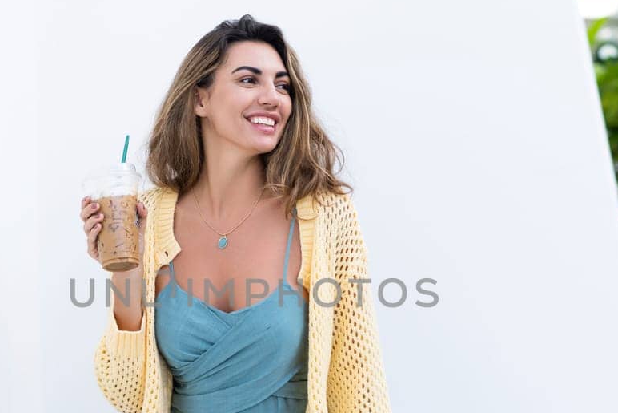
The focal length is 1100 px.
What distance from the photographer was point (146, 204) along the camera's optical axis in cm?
208

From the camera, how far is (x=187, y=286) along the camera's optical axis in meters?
1.98

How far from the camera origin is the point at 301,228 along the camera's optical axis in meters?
2.00

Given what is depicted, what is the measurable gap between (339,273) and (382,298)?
0.60 metres

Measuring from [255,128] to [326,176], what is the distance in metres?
0.16

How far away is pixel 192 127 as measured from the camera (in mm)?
2057

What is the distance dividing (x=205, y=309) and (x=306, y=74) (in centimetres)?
81

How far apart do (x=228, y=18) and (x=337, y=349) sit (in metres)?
0.97

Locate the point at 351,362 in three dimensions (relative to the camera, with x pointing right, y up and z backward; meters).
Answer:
(0.08, -0.28, -1.96)

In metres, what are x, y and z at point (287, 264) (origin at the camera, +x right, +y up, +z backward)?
(-0.04, -0.10, -1.97)

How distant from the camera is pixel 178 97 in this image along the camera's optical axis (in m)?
2.03

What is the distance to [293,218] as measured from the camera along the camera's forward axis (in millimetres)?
2011

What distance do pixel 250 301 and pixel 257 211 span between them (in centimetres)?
18

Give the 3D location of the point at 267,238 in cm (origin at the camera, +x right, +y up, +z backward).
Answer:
(-8, -6, -199)

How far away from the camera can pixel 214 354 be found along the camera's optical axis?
1.88 metres

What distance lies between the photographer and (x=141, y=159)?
260cm

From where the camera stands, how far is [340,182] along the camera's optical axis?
2.07 m
